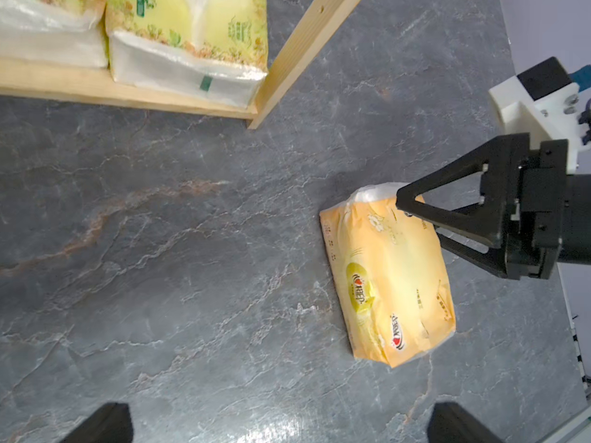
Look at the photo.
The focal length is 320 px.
Report fingertip-to-orange-yellow tissue pack at <385, 256> range.
Answer:
approx. 190 mm
